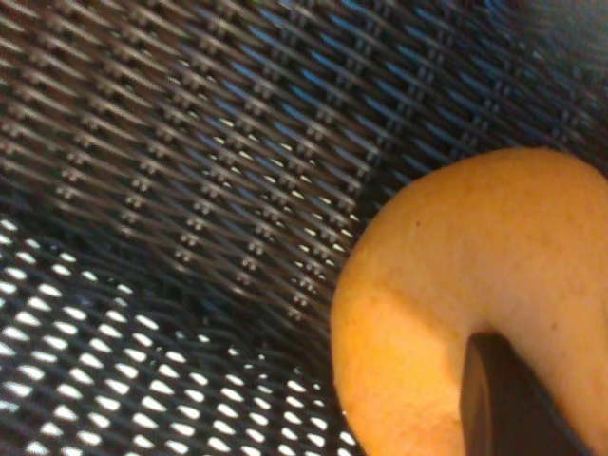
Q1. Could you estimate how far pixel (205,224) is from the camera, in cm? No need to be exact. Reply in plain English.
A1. Close to 17 cm.

